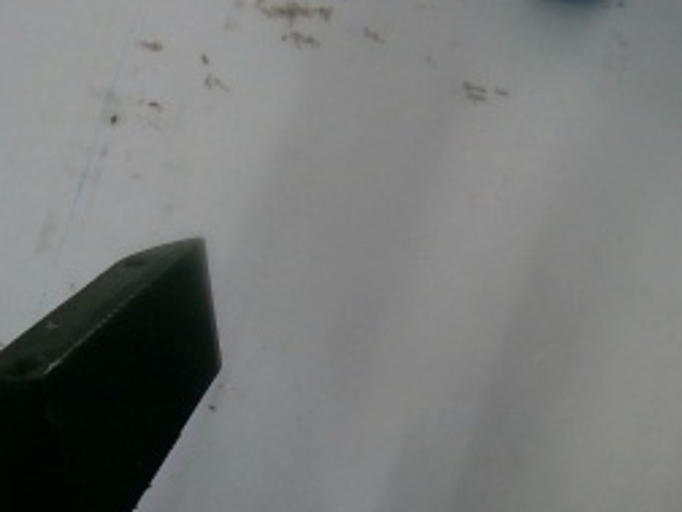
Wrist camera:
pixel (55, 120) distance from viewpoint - 0.24 meters
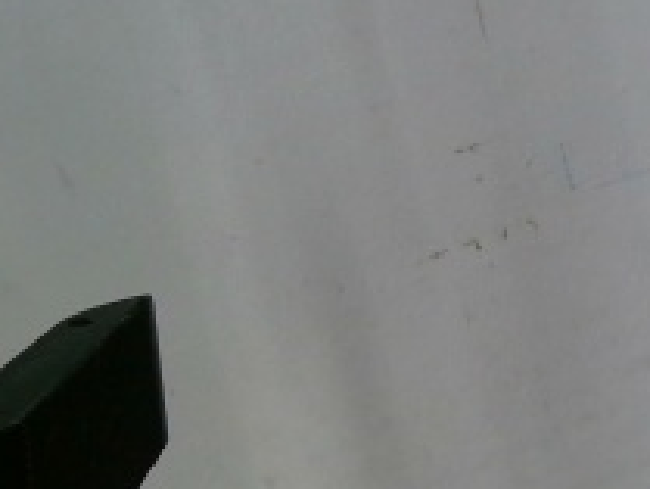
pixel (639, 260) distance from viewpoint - 0.20 meters
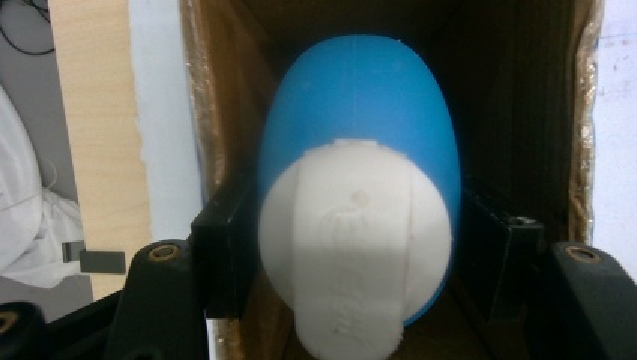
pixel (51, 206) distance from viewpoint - 0.99 meters
